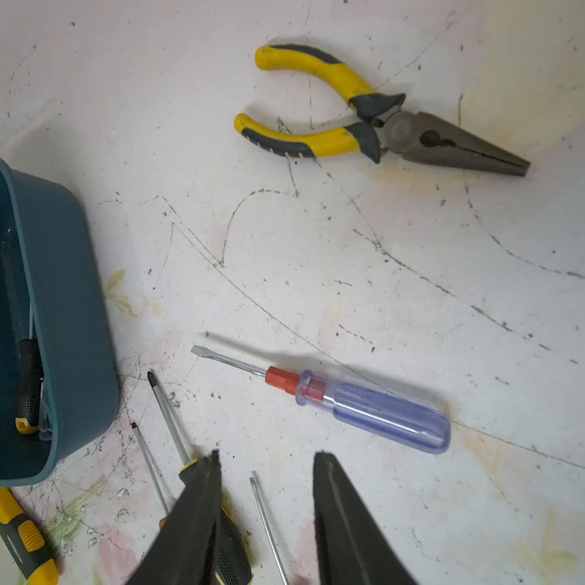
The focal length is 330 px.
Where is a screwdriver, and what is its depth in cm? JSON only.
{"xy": [399, 419], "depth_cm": 17.1}
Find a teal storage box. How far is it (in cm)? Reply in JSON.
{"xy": [9, 252], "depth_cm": 35.9}
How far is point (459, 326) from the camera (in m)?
0.173
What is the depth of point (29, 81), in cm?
33.9
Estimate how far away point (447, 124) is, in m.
0.163
